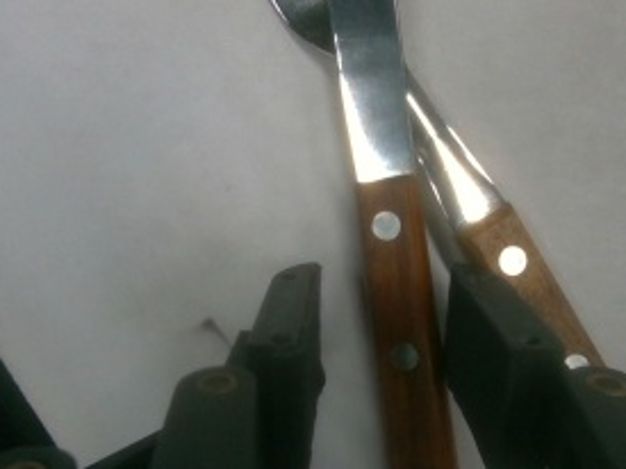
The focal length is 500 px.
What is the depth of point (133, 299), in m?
0.12
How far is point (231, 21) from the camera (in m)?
0.11
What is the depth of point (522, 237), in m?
0.10
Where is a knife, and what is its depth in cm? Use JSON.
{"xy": [419, 447], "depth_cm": 10.6}
